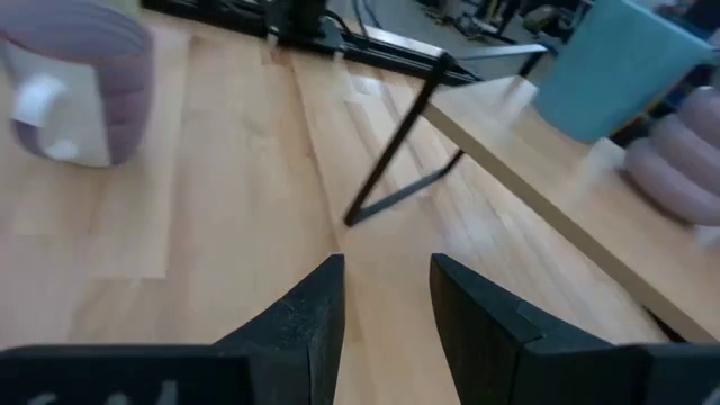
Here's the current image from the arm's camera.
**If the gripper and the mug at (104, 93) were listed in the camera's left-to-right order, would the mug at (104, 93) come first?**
yes

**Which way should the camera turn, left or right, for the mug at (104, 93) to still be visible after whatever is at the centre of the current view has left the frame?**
left

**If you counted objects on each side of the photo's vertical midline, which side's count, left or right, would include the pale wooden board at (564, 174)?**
right

